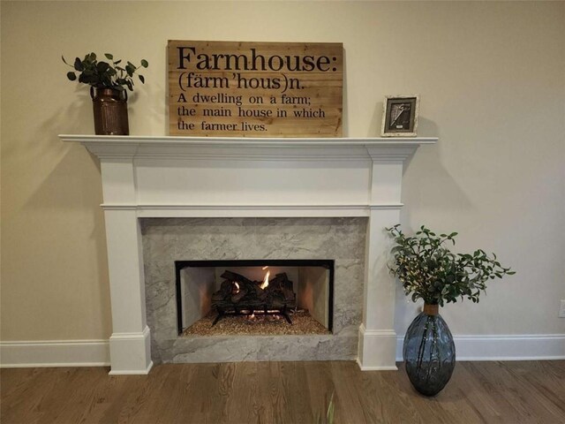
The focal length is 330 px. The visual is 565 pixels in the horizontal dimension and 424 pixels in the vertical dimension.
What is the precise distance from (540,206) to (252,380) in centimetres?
205

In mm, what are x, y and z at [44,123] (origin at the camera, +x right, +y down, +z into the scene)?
(-1360, -507, 1896)

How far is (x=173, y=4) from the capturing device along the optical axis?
73.0 inches

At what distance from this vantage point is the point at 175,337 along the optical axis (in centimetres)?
205

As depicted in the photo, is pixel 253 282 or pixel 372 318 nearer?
pixel 372 318

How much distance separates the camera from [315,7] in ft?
6.19

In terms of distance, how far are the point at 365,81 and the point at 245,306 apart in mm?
1642

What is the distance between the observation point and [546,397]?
1.79 metres

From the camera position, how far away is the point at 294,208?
1.93 metres

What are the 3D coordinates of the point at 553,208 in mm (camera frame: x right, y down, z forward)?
(1692, -19, 2066)

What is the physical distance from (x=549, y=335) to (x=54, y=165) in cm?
325

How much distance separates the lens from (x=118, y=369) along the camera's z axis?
197 cm

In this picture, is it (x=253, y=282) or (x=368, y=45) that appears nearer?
(x=368, y=45)

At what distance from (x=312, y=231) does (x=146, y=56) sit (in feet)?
4.54

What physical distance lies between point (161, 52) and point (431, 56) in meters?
1.56

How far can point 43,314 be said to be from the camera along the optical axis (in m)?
2.05

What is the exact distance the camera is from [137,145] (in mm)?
1786

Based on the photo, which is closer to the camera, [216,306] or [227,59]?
[227,59]

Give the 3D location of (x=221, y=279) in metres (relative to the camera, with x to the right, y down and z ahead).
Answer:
(-0.46, 0.51, 2.49)

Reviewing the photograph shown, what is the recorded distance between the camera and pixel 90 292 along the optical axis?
204cm

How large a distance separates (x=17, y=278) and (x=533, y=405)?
2.99 meters
